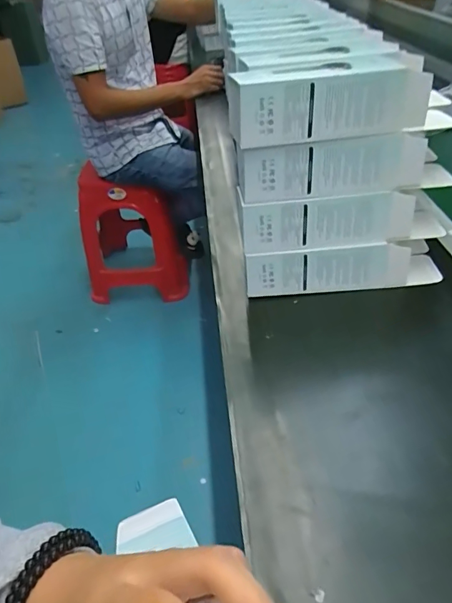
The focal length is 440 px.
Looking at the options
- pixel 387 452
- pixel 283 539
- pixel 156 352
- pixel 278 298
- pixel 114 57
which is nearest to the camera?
pixel 283 539

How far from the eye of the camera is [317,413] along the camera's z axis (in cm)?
40.7

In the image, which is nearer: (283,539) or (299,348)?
(283,539)

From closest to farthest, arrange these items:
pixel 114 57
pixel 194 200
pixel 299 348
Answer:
pixel 299 348
pixel 114 57
pixel 194 200

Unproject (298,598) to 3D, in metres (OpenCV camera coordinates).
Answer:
(0.049, 0.200, 0.299)

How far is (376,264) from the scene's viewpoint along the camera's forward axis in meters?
0.516

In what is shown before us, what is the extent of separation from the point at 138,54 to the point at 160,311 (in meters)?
0.868

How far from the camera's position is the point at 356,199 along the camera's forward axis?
1.564 feet

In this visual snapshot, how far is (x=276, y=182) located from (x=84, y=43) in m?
0.924

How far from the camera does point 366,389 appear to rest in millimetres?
424

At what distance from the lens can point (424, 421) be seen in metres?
0.390

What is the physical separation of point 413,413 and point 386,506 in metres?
0.096

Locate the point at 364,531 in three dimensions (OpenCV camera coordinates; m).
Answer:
(0.101, 0.168, 0.325)

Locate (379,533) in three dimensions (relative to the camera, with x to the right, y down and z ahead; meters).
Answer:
(0.112, 0.169, 0.323)

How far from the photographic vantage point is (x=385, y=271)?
1.705 ft

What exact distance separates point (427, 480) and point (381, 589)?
9.0 centimetres

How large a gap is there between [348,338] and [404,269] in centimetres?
11.7

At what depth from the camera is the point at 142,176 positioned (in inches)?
53.12

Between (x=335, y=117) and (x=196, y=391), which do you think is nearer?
(x=335, y=117)

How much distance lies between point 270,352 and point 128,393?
132.0cm

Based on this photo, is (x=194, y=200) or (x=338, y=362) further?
(x=194, y=200)

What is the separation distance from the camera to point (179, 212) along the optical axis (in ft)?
5.048

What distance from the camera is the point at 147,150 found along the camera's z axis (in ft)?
4.439
